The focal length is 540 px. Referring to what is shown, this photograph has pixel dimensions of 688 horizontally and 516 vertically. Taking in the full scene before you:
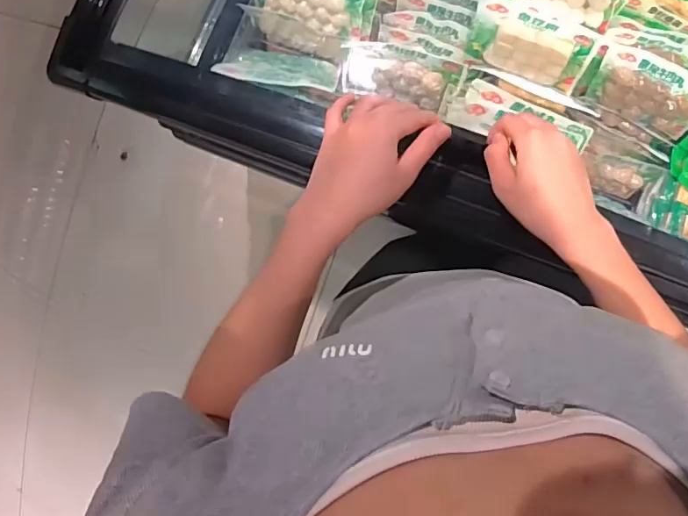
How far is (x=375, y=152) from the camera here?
403mm

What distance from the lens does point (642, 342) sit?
241mm

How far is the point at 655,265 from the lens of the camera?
0.451 m

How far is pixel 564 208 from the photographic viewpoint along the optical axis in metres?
0.377

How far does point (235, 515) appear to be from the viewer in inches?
7.64

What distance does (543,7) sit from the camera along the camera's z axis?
0.720 meters

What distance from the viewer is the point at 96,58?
57.1 cm

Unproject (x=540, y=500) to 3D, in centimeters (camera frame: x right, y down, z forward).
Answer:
(7.2, 9.4, 18.0)

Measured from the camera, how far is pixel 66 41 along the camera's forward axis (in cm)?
54.6

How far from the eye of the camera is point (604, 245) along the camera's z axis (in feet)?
1.214
